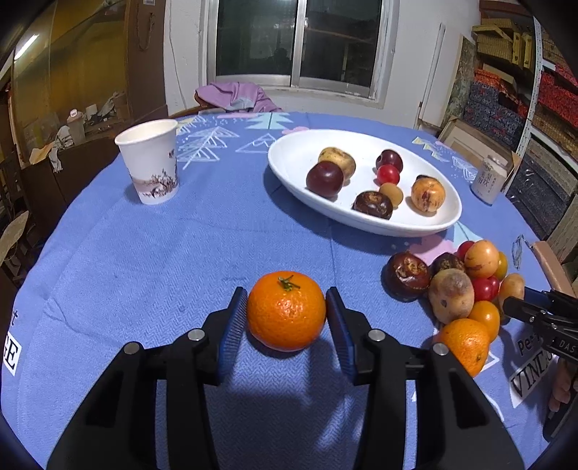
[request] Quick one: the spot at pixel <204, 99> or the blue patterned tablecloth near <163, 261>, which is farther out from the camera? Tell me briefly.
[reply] The spot at pixel <204, 99> sits farther back.
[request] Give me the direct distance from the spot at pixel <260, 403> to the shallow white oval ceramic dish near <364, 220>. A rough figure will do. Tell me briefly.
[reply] I'd say 149 mm.
